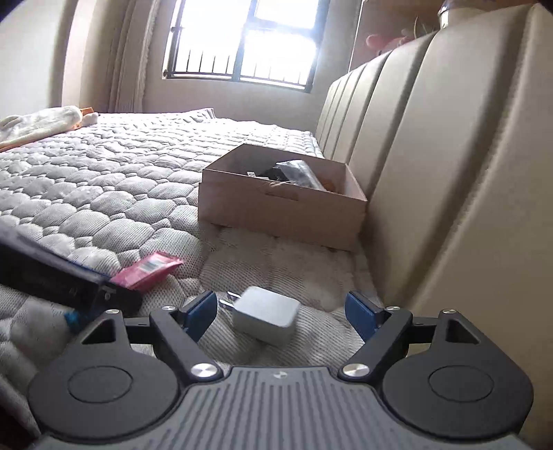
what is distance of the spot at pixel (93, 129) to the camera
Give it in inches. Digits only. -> 30.8
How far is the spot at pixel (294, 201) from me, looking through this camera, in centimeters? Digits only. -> 29.1
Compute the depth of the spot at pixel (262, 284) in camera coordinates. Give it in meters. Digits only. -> 0.236
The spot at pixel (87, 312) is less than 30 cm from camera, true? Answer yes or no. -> yes
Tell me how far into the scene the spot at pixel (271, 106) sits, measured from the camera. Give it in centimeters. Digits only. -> 205.7
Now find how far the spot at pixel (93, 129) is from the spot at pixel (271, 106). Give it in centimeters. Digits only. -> 159.3
